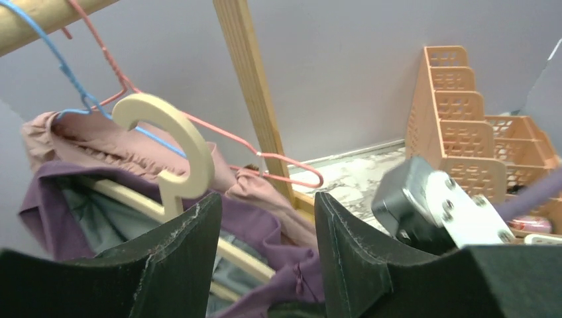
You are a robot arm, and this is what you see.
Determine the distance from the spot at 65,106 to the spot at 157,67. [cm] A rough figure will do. about 22 centimetres
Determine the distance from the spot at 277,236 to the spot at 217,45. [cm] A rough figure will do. about 41 centimetres
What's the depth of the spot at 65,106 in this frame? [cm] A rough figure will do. about 58 centimetres
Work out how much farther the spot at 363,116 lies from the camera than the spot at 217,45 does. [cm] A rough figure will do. about 20 centimetres
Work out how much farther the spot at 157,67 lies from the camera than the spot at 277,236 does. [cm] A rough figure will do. about 27 centimetres
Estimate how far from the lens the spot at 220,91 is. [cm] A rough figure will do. about 61 centimetres
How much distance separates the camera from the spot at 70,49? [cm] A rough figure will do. about 51 centimetres
